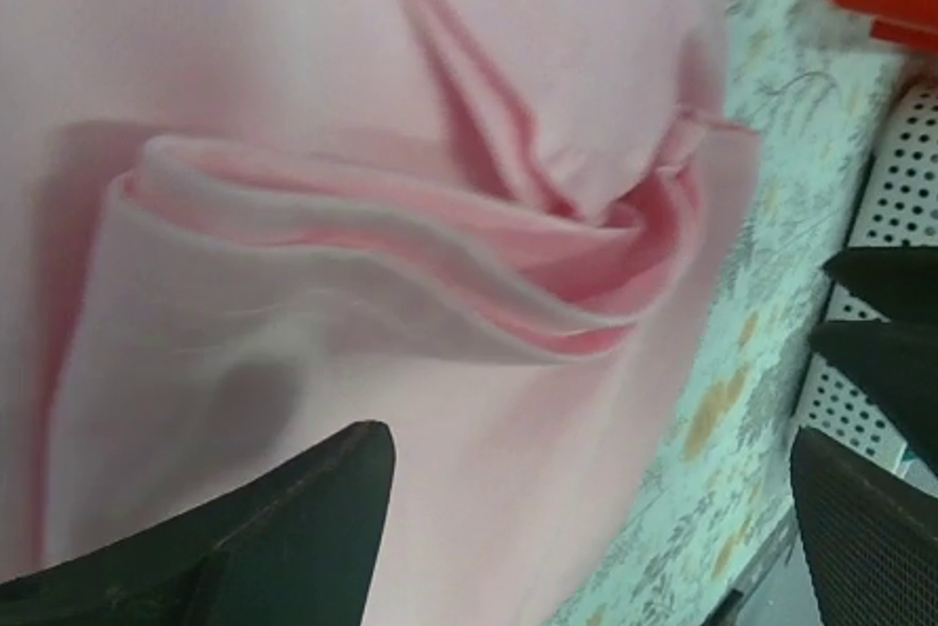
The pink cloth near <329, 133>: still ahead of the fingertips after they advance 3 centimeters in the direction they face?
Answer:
yes
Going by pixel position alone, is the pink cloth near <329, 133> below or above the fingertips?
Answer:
above
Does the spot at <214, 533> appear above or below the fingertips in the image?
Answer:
below
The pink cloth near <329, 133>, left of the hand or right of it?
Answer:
left
